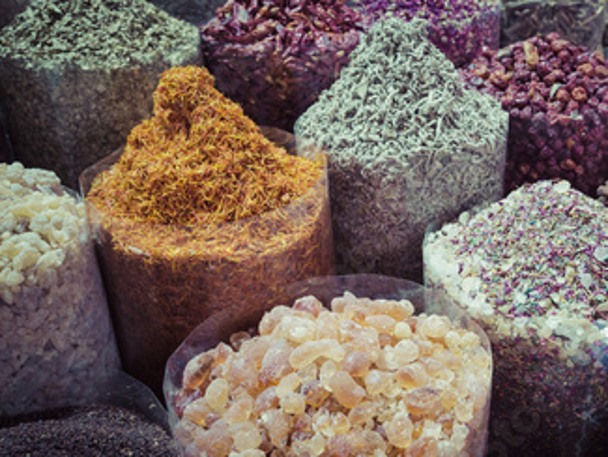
Relative to the camera, the open sack of spice at pixel (201, 218) sits at a depth of 1.30 metres.
The open sack of spice at pixel (201, 218) measures 0.35 metres across.
The photo places the gray dried herb pile at pixel (403, 148) at a depth of 1.43 metres.
The true width of the transparent plastic bag at pixel (202, 266) is 0.32 metres.
